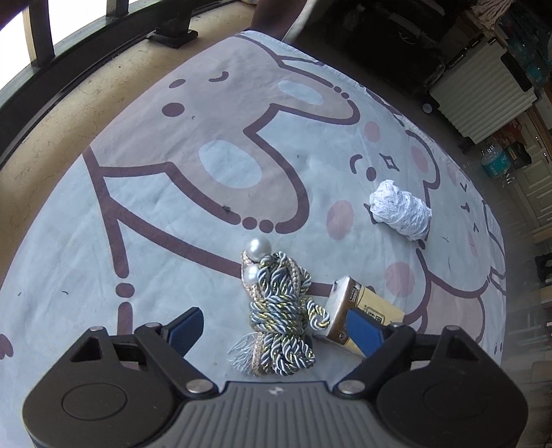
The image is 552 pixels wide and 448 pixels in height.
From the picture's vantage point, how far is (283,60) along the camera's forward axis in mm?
310

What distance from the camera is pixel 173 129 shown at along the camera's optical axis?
221 millimetres

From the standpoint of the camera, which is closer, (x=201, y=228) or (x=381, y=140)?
(x=201, y=228)

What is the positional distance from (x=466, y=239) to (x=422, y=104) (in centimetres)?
86.3

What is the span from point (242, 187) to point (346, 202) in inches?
4.38

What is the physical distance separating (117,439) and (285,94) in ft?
1.153

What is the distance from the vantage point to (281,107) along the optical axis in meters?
0.276

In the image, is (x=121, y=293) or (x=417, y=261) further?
(x=417, y=261)

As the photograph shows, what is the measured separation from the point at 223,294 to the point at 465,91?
119.2cm

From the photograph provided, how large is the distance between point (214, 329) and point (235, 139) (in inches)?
7.08

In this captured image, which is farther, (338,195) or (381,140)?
(381,140)

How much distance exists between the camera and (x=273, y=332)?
0.166 metres

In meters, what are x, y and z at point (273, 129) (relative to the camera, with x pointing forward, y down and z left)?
(0.259, -0.134, 0.002)

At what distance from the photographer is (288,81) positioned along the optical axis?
29.9 cm

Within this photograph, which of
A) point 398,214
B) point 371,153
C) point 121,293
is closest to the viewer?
point 121,293

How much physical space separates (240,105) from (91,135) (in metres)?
0.195

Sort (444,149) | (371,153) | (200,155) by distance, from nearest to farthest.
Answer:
(200,155) < (371,153) < (444,149)

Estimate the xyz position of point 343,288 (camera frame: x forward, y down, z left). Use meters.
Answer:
(0.201, 0.031, -0.055)

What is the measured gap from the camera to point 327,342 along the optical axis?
20.5 cm

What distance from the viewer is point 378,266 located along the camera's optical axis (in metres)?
0.250

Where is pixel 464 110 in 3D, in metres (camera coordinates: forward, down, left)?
(0.757, -0.610, -0.819)

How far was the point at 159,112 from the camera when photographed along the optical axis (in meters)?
0.222

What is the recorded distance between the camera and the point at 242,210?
0.217 metres
